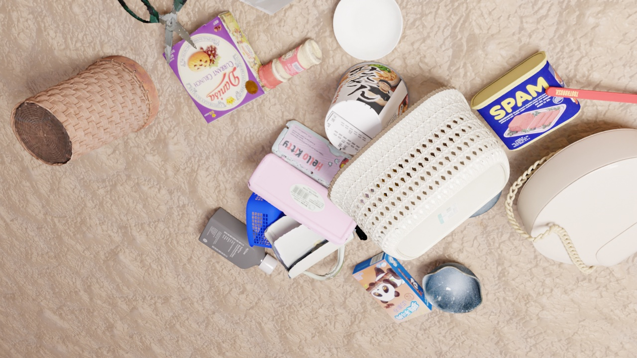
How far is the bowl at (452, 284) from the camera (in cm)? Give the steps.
Edge pixels: (422, 287), (480, 287)
Physical span ≈ 10.9 cm
Span in pixels = 480 − 422 = 58 px
Focal length ≈ 460 px
Depth = focal length × physical span ÷ span in pixels = 460 × 10.9 ÷ 58 = 86.4 cm
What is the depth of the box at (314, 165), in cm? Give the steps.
Edge pixels: (322, 136), (249, 243)
Physical span ≈ 22.5 cm
Span in pixels = √((322 − 249)² + (243 − 136)²) = 130 px
Depth = focal length × physical span ÷ span in pixels = 460 × 22.5 ÷ 130 = 79.6 cm
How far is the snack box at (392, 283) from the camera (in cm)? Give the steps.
Edge pixels: (366, 259), (419, 315)
Physical span ≈ 15.7 cm
Span in pixels = √((419 − 366)² + (315 − 259)²) = 77 px
Depth = focal length × physical span ÷ span in pixels = 460 × 15.7 ÷ 77 = 93.8 cm
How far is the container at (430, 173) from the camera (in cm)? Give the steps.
Edge pixels: (358, 226), (485, 125)
Physical span ≈ 23.2 cm
Span in pixels = √((485 − 358)² + (226 − 125)²) = 162 px
Depth = focal length × physical span ÷ span in pixels = 460 × 23.2 ÷ 162 = 65.9 cm
